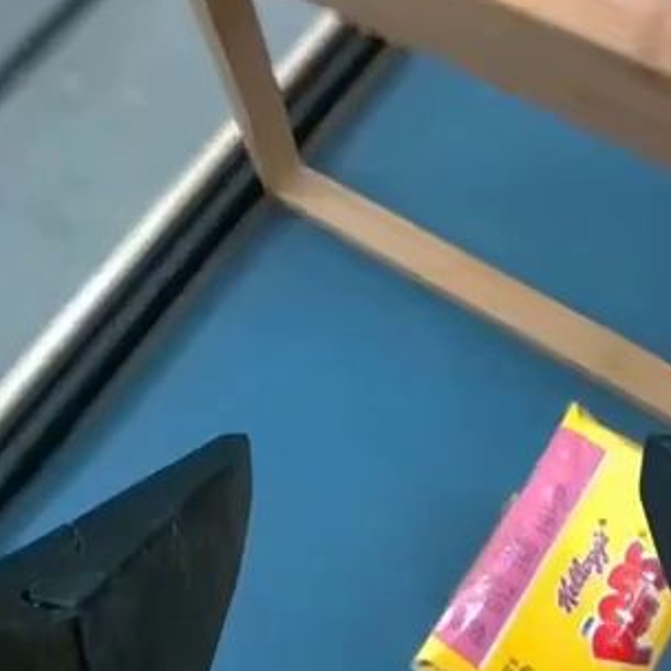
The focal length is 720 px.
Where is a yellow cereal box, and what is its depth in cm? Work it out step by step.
Pixel: (557, 623)
Opposite edges: (490, 539), (663, 646)
Apparent size = √((663 − 490)² + (646 − 539)²) = 203 px
True size ≈ 3.9 cm
Distance from the camera = focal length × true size ÷ apparent size = 720 × 3.9 ÷ 203 = 13.8 cm
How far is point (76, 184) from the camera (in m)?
1.39
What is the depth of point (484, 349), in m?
0.30
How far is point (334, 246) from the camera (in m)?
0.32
